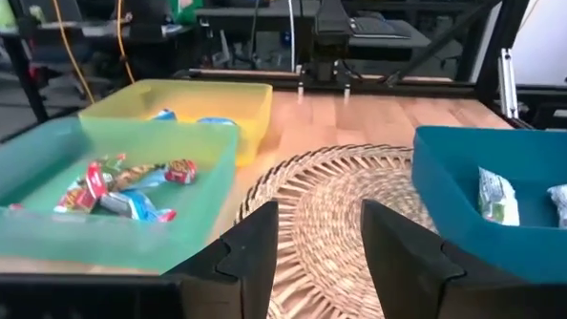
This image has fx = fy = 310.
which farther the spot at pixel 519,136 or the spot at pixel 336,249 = spot at pixel 519,136
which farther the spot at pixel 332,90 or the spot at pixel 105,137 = spot at pixel 332,90
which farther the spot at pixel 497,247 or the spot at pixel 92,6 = spot at pixel 92,6
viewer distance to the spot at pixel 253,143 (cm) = 45.9
